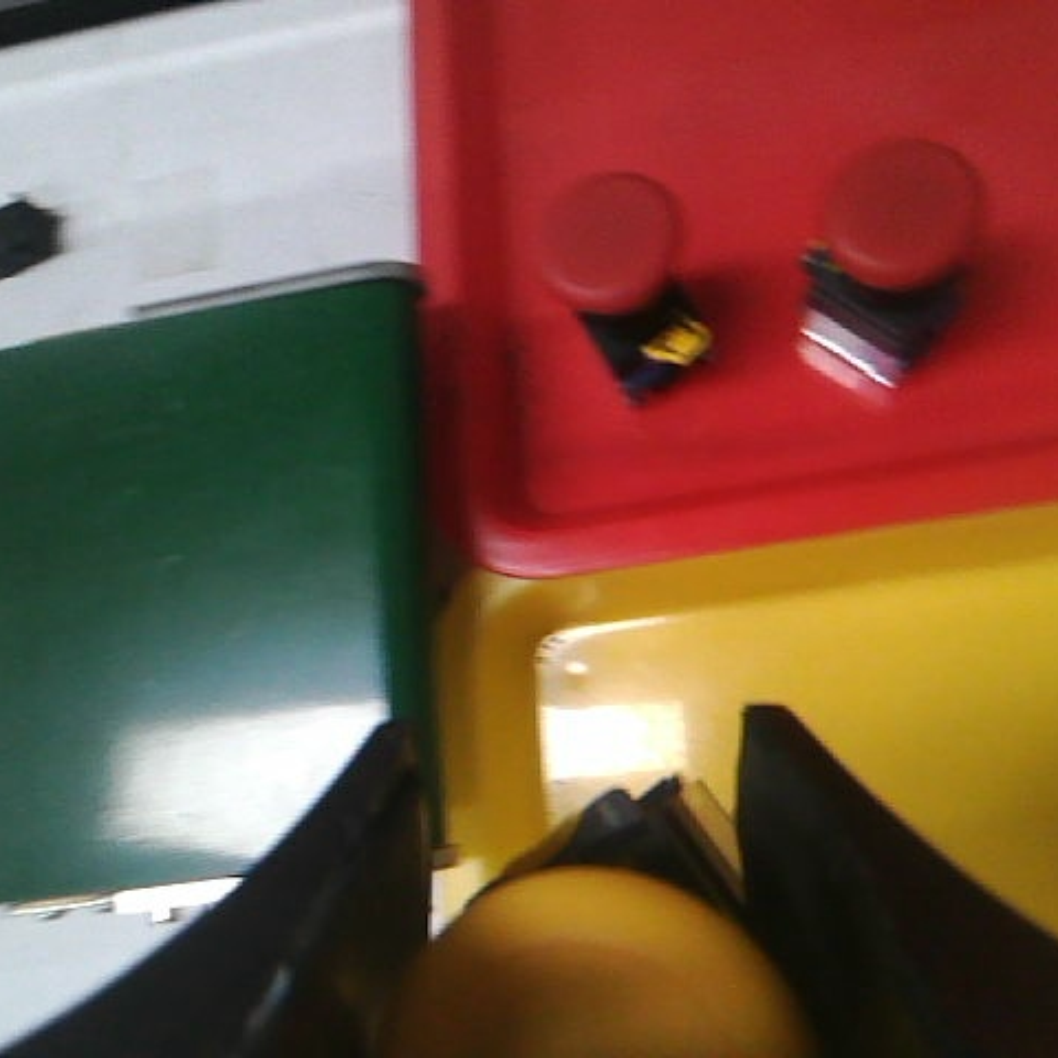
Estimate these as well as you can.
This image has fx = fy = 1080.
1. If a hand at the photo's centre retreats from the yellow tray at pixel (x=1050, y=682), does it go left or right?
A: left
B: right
A
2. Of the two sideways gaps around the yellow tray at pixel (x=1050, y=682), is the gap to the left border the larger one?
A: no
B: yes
B
